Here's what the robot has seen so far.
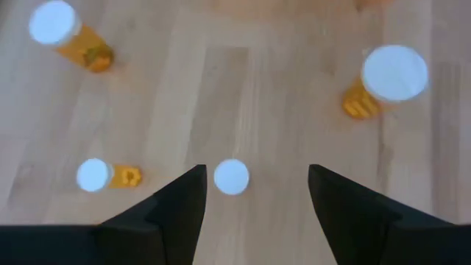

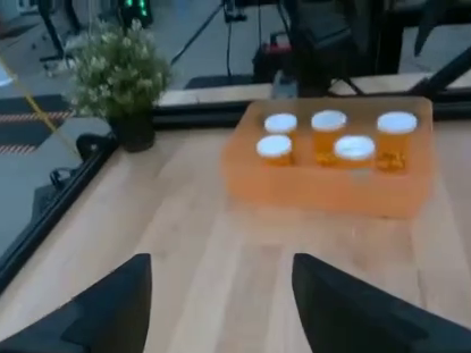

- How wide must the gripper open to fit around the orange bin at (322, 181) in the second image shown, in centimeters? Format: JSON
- {"answer_cm": 24.8}
